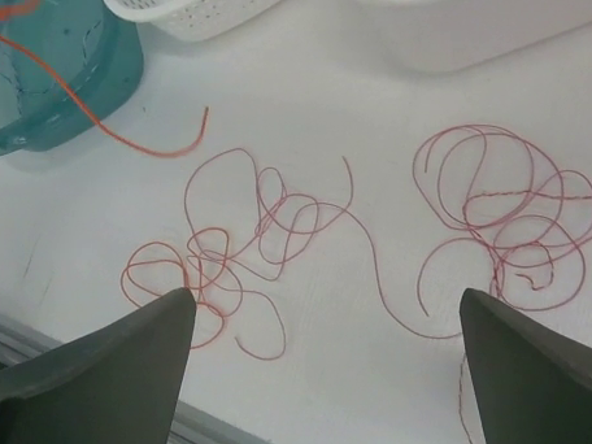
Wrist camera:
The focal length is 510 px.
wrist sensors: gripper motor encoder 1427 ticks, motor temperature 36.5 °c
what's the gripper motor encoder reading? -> 1427 ticks
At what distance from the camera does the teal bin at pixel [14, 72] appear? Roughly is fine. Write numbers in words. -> Six hundred ninety-one millimetres.
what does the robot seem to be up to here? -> probably picking up or sorting loose strings
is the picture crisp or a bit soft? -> a bit soft and grainy
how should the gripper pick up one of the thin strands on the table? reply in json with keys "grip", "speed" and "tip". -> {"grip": "light pinch with the fingertips close to the surface", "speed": "slow", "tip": "lift gently so loops don't snag on other strands"}
